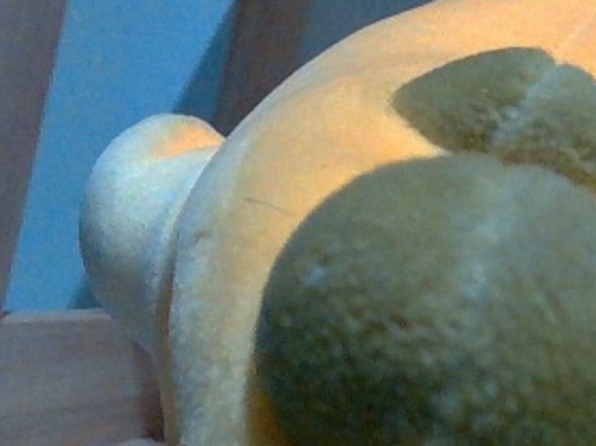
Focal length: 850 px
* **the surface at 582,146-the surface at 263,58 closer to camera:** the surface at 582,146
* **camera range to the plush toy at 545,374:** 6.0 cm
* **straight-line distance the plush toy at 545,374 to the surface at 535,161:** 1.9 cm
* **camera-to-surface at 507,101 distance:** 7.2 cm
* **the surface at 537,126 z-depth:** 7.0 cm
* **the surface at 535,161 depth:** 7.0 cm
* **viewer distance to the surface at 389,368:** 6.1 cm
